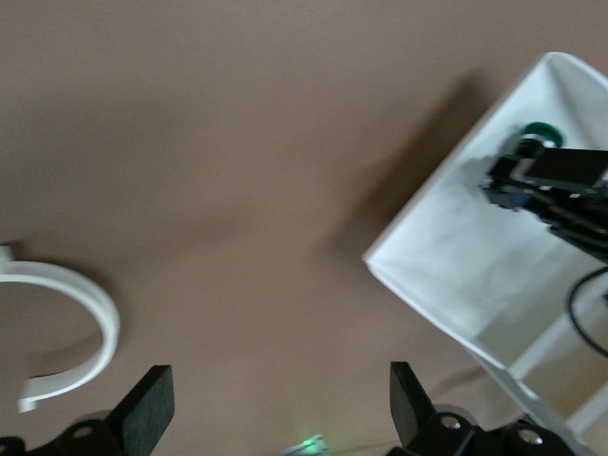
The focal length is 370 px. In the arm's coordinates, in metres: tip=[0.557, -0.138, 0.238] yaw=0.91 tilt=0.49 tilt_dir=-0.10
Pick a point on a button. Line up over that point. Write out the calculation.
Button: pixel (540, 134)
Where the gripper would land: (229, 182)
Offset right in the picture ≈ 0.304 m
Offset up in the picture ≈ 0.041 m
Picture right, in the arm's axes = (cos(yaw), sin(yaw)) = (cos(0.91), sin(0.91)) = (0.614, 0.790)
Picture up, in the arm's axes = (-sin(yaw), cos(yaw)) = (-0.790, 0.614)
Move = offset right · picture right + offset up · picture up = 0.304 · (0.614, 0.790) + 0.041 · (-0.790, 0.614) = (0.154, 0.265) m
New position = tip + move = (0.557, -0.138) + (0.154, 0.265) = (0.711, 0.127) m
Distance to move = √(0.154² + 0.265²) = 0.306 m
Lined up before moving (within 0.02 m)? 0.306 ≥ 0.02, so no
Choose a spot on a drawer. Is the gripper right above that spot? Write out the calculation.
Drawer: pixel (446, 275)
Where the gripper would land: (229, 182)
Offset right in the picture ≈ 0.242 m
Offset up in the picture ≈ -0.131 m
Picture right, in the arm's axes = (cos(yaw), sin(yaw)) = (cos(0.91), sin(0.91)) = (0.614, 0.790)
Picture up, in the arm's axes = (-sin(yaw), cos(yaw)) = (-0.790, 0.614)
Move = offset right · picture right + offset up · picture up = 0.242 · (0.614, 0.790) + (-0.131) · (-0.790, 0.614) = (0.252, 0.111) m
New position = tip + move = (0.557, -0.138) + (0.252, 0.111) = (0.809, -0.027) m
Distance to move = √(0.252² + 0.111²) = 0.275 m
Lined up (within 0.02 m)? 0.275 ≥ 0.02, so no
